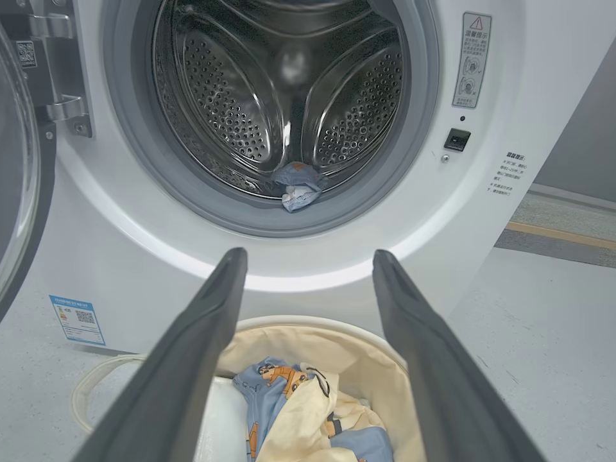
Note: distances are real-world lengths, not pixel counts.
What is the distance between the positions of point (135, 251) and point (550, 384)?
886 mm

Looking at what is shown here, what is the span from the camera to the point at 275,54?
1.950 ft

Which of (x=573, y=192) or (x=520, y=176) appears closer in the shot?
(x=520, y=176)

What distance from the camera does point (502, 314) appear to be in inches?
33.76

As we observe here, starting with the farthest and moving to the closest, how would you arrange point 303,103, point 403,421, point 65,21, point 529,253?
point 529,253
point 303,103
point 403,421
point 65,21

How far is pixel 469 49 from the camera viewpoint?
0.282 meters

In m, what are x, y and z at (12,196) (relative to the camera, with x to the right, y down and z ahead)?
(-0.204, -0.024, 0.215)

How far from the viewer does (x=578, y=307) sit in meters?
0.933

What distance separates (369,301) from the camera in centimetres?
44.3

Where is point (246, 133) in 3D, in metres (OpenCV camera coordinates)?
(-0.138, -0.218, 0.703)

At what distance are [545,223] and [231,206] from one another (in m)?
1.269

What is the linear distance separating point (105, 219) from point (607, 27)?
0.561 m

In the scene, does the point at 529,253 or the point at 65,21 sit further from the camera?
the point at 529,253

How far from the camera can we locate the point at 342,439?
38.1 centimetres

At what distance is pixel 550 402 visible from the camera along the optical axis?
2.093 ft

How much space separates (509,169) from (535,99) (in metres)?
0.073

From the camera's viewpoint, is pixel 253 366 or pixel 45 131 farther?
pixel 253 366

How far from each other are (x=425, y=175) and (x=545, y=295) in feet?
3.011

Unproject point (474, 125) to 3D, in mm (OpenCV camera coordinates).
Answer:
(177, -112, 319)

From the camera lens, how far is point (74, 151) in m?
0.350

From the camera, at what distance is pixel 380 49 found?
1.774 feet

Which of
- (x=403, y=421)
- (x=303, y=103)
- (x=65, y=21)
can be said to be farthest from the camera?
(x=303, y=103)

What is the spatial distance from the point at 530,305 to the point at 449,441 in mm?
1087
